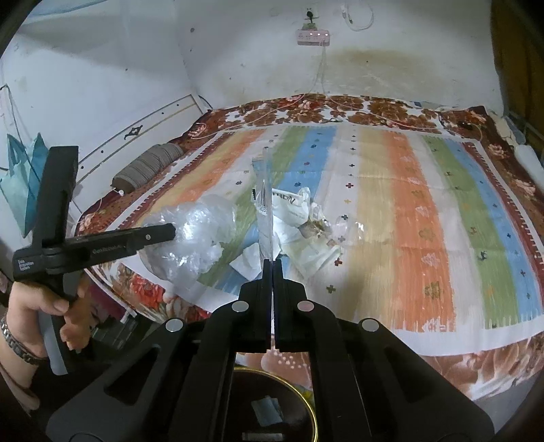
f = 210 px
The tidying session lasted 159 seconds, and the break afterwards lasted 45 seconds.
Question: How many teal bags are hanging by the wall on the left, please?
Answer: Just one.

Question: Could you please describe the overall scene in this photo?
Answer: A hand-held gripper is pointed towards a bed with a multicoloured striped cover and a brown patterned border. Crumpled white items and a clear plastic bag lie on the bed, and pale walls stand behind it.

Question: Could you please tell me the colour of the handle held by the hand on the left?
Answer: The handle is black.

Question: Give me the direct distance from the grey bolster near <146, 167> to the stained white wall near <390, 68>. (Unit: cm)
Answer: 136.1

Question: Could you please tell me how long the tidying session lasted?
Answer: 159 seconds.

